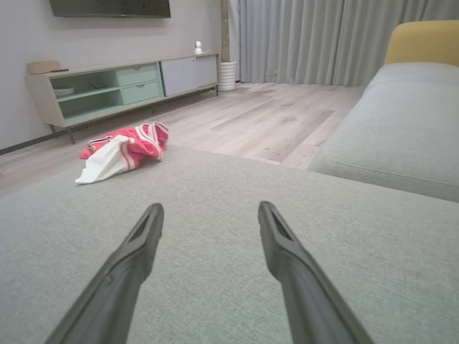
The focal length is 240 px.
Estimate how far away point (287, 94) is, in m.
2.830
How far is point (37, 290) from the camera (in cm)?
23.7
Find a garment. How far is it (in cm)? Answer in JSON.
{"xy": [123, 151], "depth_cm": 43.3}
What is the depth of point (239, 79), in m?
3.900
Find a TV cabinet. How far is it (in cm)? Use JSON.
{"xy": [116, 88], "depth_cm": 197.0}
